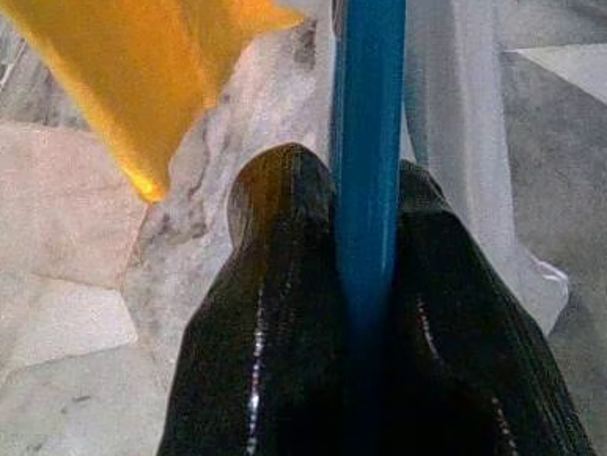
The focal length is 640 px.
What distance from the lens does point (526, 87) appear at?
79.5cm

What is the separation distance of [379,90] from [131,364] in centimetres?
74.2

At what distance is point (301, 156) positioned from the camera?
0.08 m

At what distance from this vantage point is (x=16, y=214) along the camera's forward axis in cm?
85.2

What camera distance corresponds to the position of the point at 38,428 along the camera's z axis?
75.2 centimetres

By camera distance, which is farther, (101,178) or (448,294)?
(101,178)

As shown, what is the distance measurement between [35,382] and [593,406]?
625mm

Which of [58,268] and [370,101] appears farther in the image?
[58,268]

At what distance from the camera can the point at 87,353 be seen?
771mm

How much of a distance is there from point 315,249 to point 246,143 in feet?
2.54

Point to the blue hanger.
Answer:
[378,41]

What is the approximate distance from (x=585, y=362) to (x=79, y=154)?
679mm

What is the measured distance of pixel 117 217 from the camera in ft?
2.71

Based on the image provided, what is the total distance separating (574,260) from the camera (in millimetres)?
715

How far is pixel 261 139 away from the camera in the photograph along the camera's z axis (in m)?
0.83

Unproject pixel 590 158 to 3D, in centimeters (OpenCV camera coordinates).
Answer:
(33.9, -8.3, 75.0)

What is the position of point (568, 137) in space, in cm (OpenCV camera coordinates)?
(31.9, -10.9, 76.3)
